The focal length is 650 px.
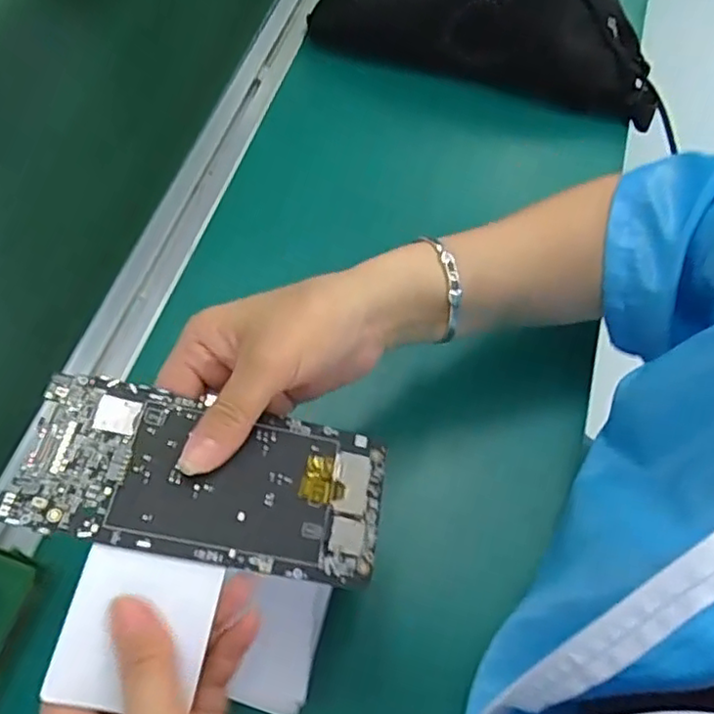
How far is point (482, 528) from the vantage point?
0.463m

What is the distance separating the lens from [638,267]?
351 mm

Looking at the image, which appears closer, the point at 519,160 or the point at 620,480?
the point at 620,480

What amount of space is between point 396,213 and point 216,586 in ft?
1.636

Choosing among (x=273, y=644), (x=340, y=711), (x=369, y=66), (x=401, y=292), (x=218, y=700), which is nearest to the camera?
(x=218, y=700)

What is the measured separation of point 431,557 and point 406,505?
41mm

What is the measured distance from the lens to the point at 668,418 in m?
0.314

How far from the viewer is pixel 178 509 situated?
0.285m

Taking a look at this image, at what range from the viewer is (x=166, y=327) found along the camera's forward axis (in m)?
0.735

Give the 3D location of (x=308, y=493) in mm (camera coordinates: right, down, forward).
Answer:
(-22, 62, 300)

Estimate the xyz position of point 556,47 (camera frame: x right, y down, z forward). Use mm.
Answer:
(161, -251, 517)

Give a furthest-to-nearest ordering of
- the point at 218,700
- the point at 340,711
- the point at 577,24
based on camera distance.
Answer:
the point at 577,24 > the point at 340,711 > the point at 218,700

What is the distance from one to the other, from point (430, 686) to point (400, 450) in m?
0.157

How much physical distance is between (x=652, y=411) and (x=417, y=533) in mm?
204

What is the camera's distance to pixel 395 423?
1.519 feet

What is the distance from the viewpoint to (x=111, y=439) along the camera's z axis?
292mm

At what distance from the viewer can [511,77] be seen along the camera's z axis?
547 millimetres

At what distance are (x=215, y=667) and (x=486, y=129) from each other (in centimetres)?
49.4

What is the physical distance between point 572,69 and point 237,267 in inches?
15.68

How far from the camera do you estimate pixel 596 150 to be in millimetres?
572

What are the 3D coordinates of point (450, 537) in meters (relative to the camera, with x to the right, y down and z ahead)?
(0.068, 0.130, 0.467)

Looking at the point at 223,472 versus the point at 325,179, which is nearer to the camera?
the point at 223,472
